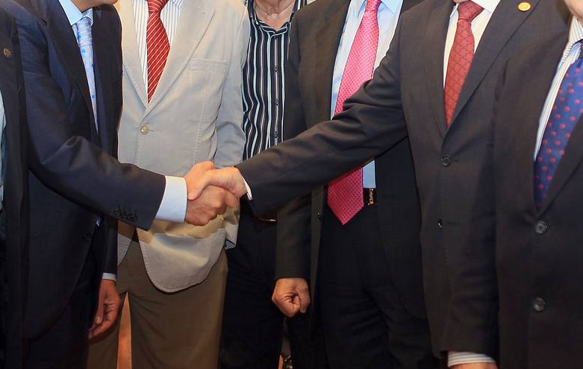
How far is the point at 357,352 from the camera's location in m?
2.48

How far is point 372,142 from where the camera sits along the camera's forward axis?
2.33 meters

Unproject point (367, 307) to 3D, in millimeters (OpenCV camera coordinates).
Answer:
(208, 336, 2455)

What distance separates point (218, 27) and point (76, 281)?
0.94m

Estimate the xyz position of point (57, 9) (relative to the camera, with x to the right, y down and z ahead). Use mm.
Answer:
(-634, -474, 2385)

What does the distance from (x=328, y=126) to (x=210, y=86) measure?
54 centimetres

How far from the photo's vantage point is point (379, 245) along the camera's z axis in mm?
2376

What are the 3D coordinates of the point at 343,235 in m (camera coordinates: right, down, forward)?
(0.14, 0.14, 2.46)

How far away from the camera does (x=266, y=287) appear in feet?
9.30

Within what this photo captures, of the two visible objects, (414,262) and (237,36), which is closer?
(414,262)

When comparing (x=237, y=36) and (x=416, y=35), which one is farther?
(x=237, y=36)

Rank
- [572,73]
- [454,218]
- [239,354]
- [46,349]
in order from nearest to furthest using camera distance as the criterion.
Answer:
1. [572,73]
2. [454,218]
3. [46,349]
4. [239,354]

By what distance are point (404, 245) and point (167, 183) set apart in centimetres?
71

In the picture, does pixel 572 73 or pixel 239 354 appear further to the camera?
pixel 239 354

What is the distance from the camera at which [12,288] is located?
2105 mm

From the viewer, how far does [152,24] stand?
2.81 m

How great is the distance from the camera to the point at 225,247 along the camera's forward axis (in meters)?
2.87

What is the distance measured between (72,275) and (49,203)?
0.66 ft

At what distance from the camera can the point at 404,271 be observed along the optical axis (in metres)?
2.30

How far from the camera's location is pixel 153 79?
8.96ft

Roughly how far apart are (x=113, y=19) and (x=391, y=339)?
1237 millimetres

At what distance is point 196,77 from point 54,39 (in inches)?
20.8

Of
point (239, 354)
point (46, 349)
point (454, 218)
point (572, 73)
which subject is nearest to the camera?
point (572, 73)
